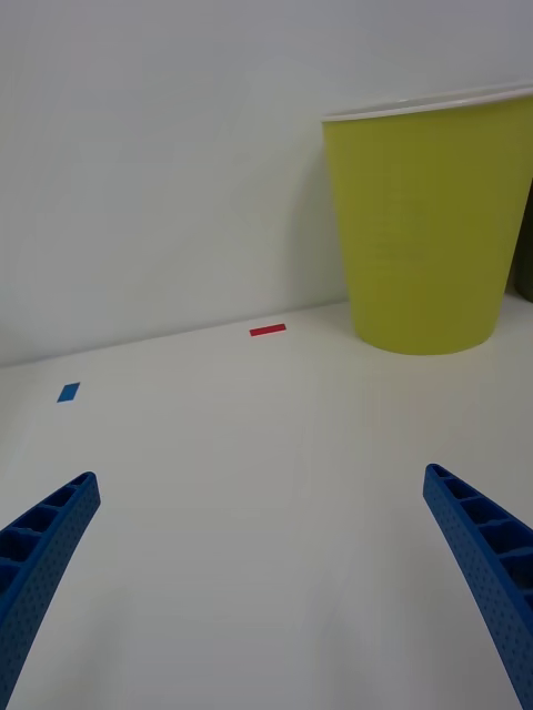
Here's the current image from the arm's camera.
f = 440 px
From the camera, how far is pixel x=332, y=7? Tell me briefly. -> Roughly 44 centimeters from the viewpoint.
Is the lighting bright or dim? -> Fairly dim
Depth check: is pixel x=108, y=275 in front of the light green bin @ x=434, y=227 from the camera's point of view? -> no
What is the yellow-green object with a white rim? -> A cup-shaped container
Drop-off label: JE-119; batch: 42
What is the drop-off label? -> JE-119
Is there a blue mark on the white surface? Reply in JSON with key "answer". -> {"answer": "yes"}
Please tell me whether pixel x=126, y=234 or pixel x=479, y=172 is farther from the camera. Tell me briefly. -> Probably pixel x=126, y=234.
